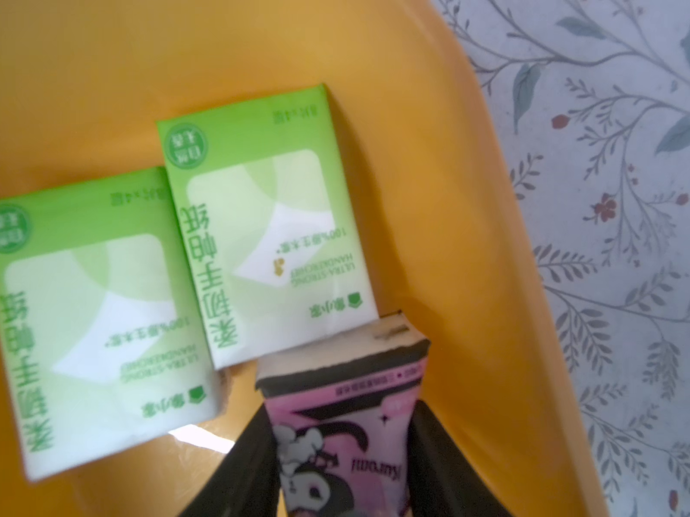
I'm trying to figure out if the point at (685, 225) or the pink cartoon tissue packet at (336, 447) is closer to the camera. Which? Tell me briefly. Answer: The pink cartoon tissue packet at (336, 447).
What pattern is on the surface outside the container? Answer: Leafy branches with small red flowers
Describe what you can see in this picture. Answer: A yellow-orange tray holds two green-and-white packets with Chinese writing on them. A dark gripper at the bottom is at a pink packet with a cartoon design. The tray rests on a pale surface decorated with leaves and branches.
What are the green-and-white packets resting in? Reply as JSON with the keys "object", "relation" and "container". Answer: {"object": "green-and-white packets", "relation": "in", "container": "yellow-orange tray"}
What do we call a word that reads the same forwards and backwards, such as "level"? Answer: A word that reads the same in both directions is called a palindrome.
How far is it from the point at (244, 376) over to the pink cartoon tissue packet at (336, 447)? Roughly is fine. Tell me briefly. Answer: Just about 6 cm.
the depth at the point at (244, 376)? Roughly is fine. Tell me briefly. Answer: The depth is 11 cm.
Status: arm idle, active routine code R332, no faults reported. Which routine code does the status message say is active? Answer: The active routine code is R332.
